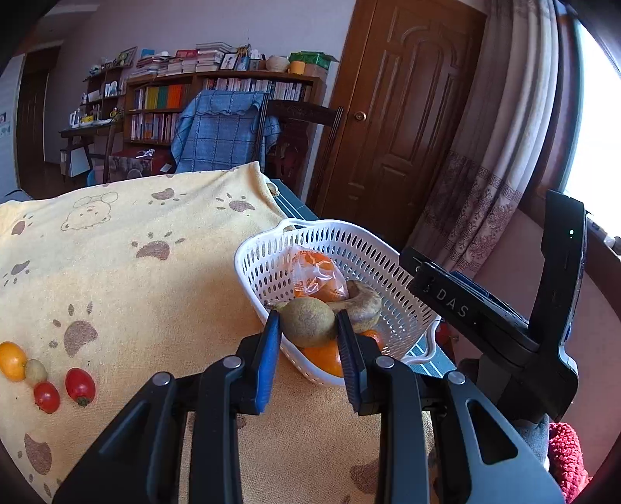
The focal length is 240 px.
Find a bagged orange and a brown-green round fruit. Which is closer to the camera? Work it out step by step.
Bagged orange: at (318, 277), depth ≈ 20.2 cm
Brown-green round fruit: at (307, 321), depth ≈ 10.8 cm
Depths: 10.8 < 20.2
Closer to the camera: brown-green round fruit
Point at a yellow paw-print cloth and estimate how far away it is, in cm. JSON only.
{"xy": [115, 252], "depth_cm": 22.7}
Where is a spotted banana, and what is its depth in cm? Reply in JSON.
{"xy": [363, 305], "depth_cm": 18.5}
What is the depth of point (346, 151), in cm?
139.3
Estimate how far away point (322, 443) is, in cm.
14.1
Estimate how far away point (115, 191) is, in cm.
31.7
